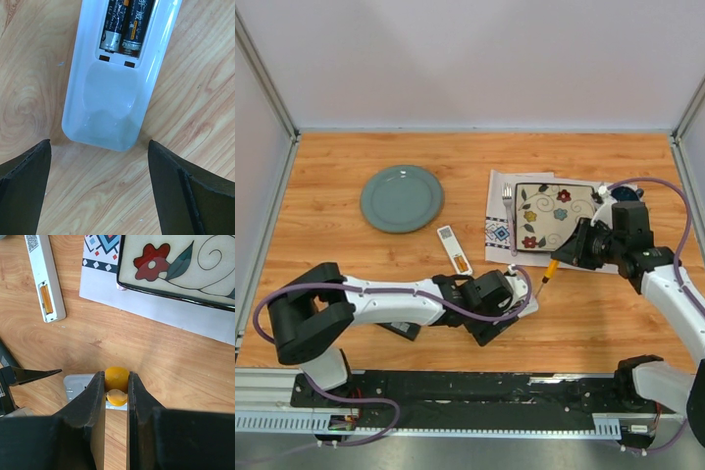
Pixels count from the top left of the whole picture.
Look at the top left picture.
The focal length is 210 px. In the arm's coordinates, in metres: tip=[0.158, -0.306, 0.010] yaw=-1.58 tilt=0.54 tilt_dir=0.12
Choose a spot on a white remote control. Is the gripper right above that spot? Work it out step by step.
White remote control: pixel (112, 93)
Going straight down, the gripper lands at: (99, 144)
Gap right in the picture ≈ 0.010 m
Gap up in the picture ≈ 0.040 m
Picture right, in the arm's axes = (cos(yaw), sin(yaw)) = (cos(-1.58), sin(-1.58)) = (-0.009, -1.000)
Picture up, in the arm's axes = (-sin(yaw), cos(yaw)) = (1.000, -0.009)
Move = gap right · picture right + gap up · picture up = 0.010 · (-0.009, -1.000) + 0.040 · (1.000, -0.009) = (0.040, -0.010) m
New position = tip + move = (0.158, -0.306) + (0.040, -0.010) = (0.198, -0.316) m
Length of the move = √(0.040² + (-0.010)²) = 0.041 m
Lined up (within 0.02 m)? 0.041 ≥ 0.02, so no
